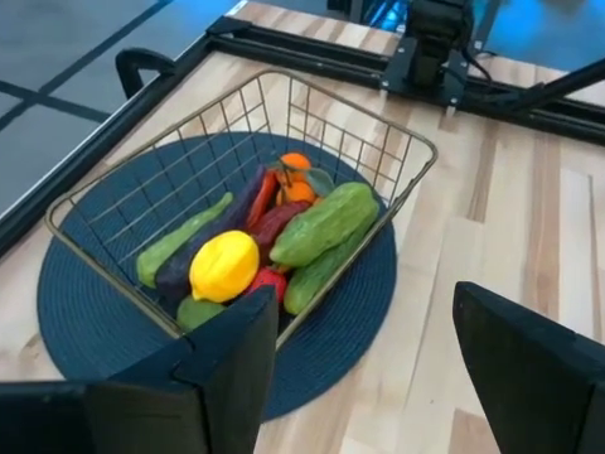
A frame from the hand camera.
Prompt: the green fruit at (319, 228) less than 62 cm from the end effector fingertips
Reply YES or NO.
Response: YES.

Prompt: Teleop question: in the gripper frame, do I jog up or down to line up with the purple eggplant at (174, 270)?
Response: Shift down.

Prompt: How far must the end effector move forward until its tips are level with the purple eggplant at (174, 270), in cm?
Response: Roughly 25.0 cm ahead of the tips.

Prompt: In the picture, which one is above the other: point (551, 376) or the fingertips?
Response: In the picture, the fingertips are above point (551, 376).

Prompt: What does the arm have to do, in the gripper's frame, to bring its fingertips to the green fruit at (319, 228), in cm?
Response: Move the gripper 1.9 cm to the left, 7.7 cm down and 27.4 cm forward.

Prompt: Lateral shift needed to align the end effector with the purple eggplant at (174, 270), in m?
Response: That's 0.155 m to the left.

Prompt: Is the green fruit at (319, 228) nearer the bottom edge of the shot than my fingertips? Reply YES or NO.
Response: NO.

